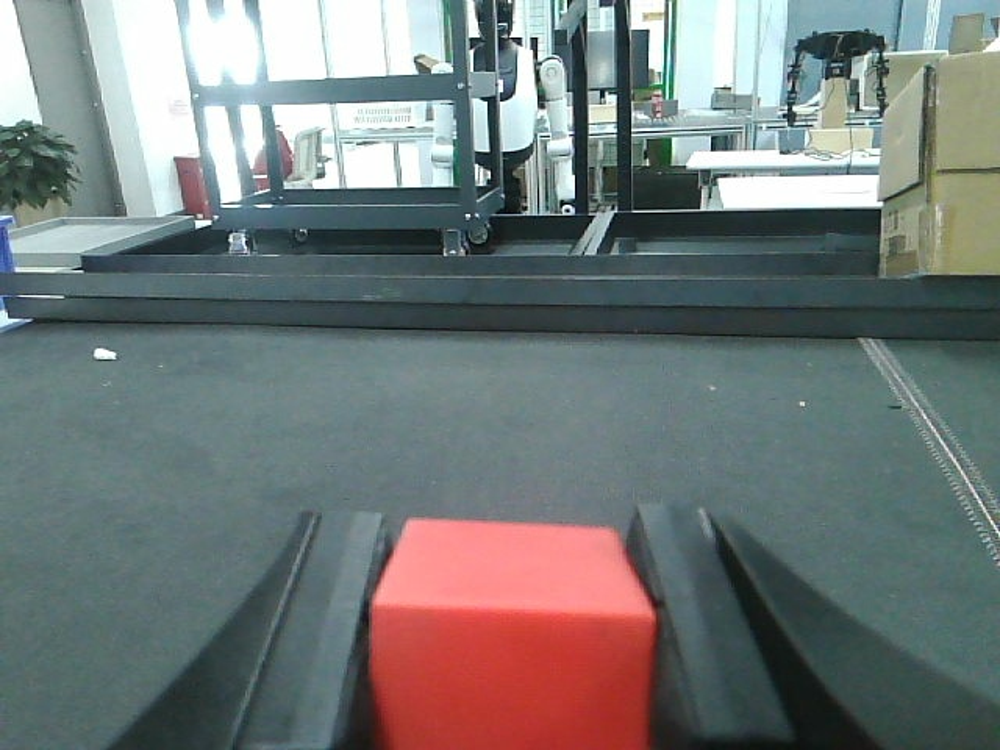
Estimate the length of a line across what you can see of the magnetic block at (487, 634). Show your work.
Physical size ≈ 3.1 cm
Edge pixels: (371, 634), (655, 634)
Size in the image = 655 - 371 = 284 px
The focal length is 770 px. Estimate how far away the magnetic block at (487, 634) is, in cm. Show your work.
Depth = focal length * physical size / size in the image = 770 * 3.1 / 284 = 8.4 cm
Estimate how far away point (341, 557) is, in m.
0.095
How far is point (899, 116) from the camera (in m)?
1.021
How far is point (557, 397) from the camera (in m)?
0.853
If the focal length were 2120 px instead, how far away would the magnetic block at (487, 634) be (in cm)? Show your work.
Depth = focal length * physical size / size in the image = 2120 * 3.1 / 284 = 23.1 cm
